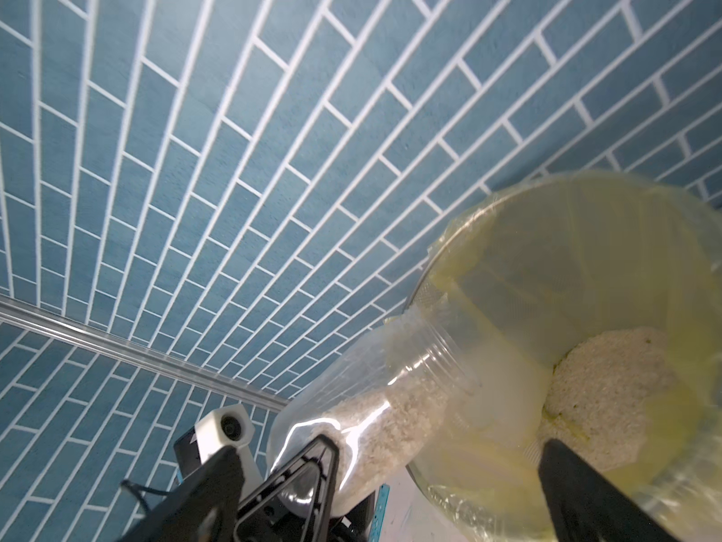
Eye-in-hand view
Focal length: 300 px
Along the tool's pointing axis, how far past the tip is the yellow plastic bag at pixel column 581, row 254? Something like 23.6 centimetres.
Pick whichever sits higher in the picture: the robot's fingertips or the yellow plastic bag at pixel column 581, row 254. The yellow plastic bag at pixel column 581, row 254 is higher in the picture.
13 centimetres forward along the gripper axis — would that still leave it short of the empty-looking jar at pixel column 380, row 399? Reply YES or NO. NO
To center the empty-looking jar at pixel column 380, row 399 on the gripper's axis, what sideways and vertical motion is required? Go 0.3 centimetres left and 5.6 centimetres down.
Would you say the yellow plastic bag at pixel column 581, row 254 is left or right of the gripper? I'd say right.
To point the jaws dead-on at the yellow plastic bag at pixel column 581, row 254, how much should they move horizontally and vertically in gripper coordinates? Shift 20.6 centimetres right and 3.2 centimetres down.
